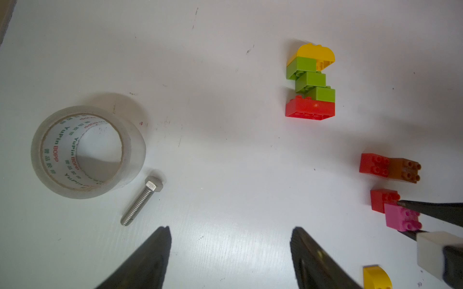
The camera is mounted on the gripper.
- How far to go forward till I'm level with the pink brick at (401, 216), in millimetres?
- The pink brick at (401, 216) is 100 mm ahead.
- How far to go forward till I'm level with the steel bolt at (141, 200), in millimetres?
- The steel bolt at (141, 200) is 94 mm ahead.
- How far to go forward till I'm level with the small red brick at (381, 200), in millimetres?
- The small red brick at (381, 200) is 132 mm ahead.
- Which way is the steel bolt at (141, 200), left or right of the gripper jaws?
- That's left.
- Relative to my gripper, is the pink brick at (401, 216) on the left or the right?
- I'm going with right.
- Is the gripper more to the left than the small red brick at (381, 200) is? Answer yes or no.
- Yes
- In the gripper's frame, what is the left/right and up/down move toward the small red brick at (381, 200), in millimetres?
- The alignment correction needed for the small red brick at (381, 200) in gripper coordinates is 243 mm right and 106 mm down.
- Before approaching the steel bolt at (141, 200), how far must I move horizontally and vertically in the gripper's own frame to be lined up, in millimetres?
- The in-plane displacement from the gripper axis to the steel bolt at (141, 200) amounts to 115 mm left and 67 mm down.
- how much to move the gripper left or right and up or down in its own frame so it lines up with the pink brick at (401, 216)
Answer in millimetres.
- Aligning the claw with the pink brick at (401, 216) in the gripper's own frame takes 245 mm right and 103 mm down.
